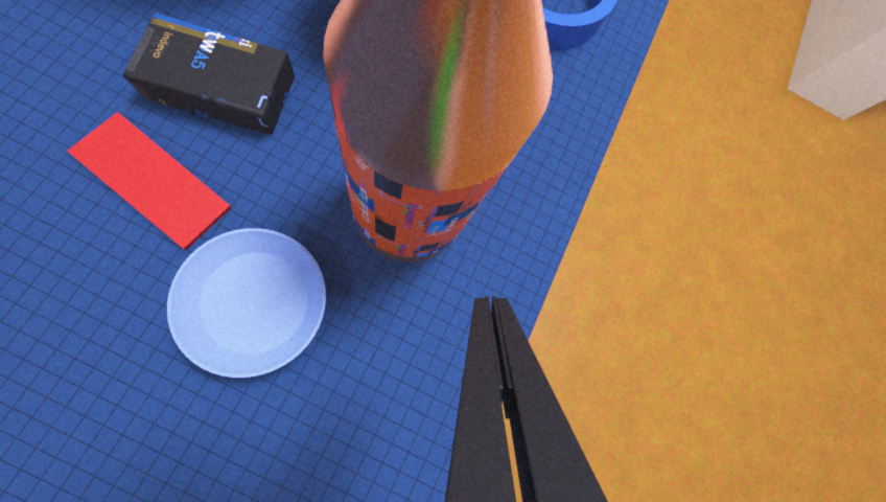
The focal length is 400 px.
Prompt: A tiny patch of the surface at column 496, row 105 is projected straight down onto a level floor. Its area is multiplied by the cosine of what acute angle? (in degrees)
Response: 61°

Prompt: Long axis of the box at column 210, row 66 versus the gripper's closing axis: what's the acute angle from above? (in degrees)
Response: 14°

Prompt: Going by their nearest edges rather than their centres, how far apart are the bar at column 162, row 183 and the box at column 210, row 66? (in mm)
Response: 16 millimetres

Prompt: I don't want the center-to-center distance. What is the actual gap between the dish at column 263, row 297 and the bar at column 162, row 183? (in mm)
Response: 14 millimetres

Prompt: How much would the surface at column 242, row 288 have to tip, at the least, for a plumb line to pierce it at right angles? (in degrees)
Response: 0°

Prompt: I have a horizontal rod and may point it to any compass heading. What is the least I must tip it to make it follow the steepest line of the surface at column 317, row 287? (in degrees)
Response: 47°

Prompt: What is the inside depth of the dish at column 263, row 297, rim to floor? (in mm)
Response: 10 millimetres

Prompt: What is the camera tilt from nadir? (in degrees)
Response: 16°

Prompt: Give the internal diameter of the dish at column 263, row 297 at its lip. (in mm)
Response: 75 millimetres

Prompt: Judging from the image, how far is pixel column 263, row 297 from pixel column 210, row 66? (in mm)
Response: 134 millimetres

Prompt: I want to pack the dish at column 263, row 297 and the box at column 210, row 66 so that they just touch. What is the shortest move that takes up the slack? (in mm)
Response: 64 millimetres

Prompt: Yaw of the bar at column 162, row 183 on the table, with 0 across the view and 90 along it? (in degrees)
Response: 39°

